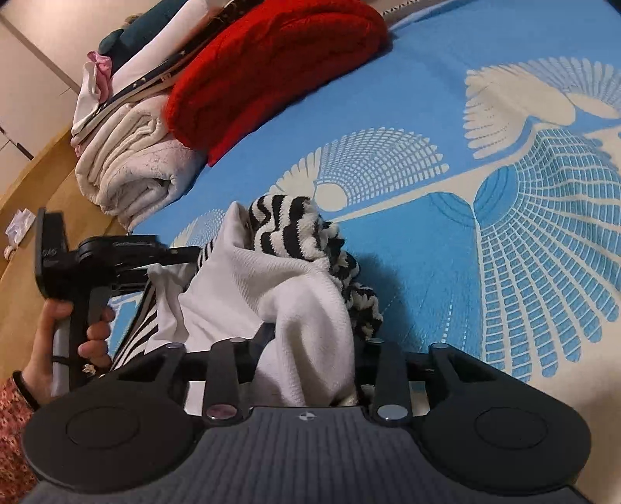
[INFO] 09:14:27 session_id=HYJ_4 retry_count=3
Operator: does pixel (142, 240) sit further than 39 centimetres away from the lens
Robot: no
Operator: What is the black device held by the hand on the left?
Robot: It looks like a hand-held gripper with a black handle.
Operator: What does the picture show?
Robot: A gripper holds a white and black-striped bundle of fabric over a blue and white patterned bed, with folded textiles piled behind and a hand holding another device at the left.
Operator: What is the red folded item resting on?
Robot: The blue and white patterned bedding.
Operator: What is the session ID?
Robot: The session ID is HYJ_4.
